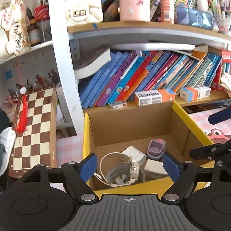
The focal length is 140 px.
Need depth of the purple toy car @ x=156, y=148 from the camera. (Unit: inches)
Estimated at 13.3 in.

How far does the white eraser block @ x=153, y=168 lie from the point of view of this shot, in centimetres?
Depth: 27.9 cm.

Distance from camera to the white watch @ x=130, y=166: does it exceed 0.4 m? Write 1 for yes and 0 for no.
0

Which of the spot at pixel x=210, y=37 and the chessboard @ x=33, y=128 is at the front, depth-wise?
The chessboard @ x=33, y=128 is closer.

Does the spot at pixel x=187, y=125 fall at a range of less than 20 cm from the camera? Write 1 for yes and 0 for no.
0

